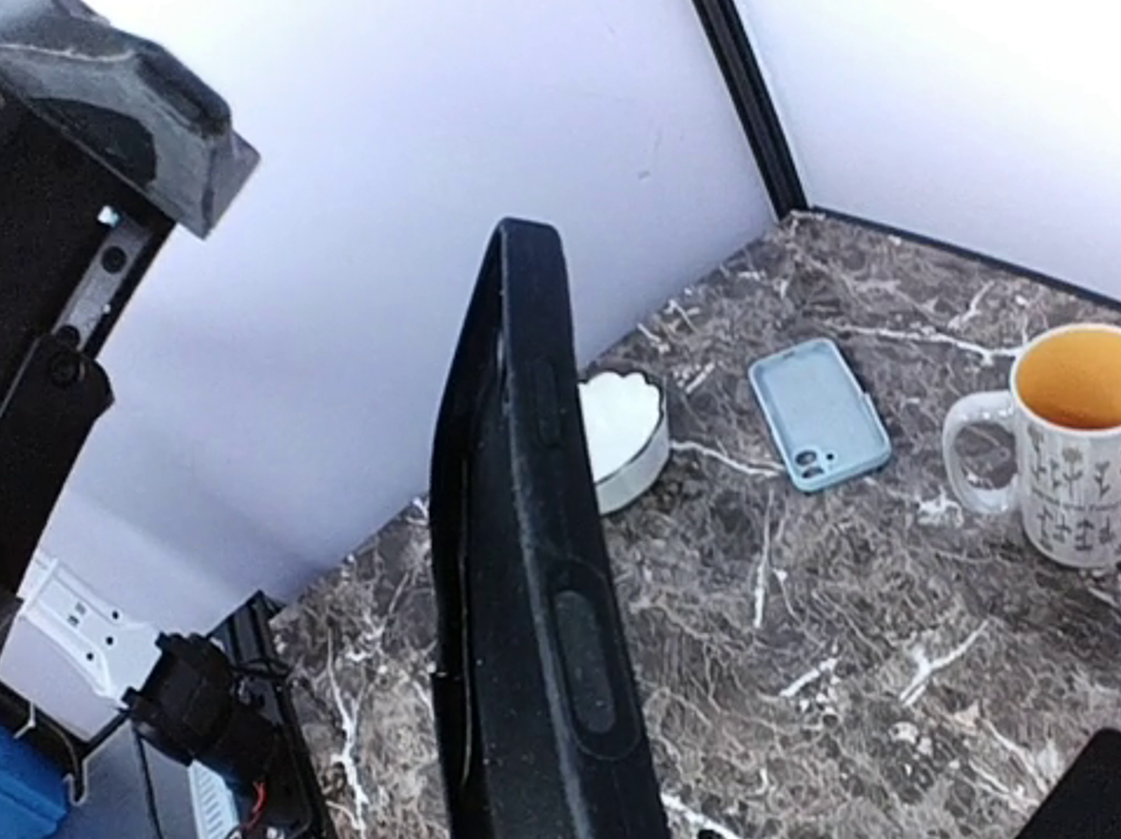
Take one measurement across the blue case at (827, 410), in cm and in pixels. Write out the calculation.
Actual size ≈ 8.0 cm
Opposite edges: (771, 433), (866, 394)
Apparent size = √((866 - 771)² + (433 - 394)²) = 103 px
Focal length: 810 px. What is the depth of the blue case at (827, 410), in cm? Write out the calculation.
Distance = focal length × actual size / apparent size = 810 × 8.0 / 103 = 62.9 cm
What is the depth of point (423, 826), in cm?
48.9
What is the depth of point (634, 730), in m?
0.091
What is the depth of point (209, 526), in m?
0.692
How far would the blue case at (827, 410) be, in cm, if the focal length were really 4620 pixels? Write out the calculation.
Distance = focal length × actual size / apparent size = 4620 × 8.0 / 103 = 358.8 cm
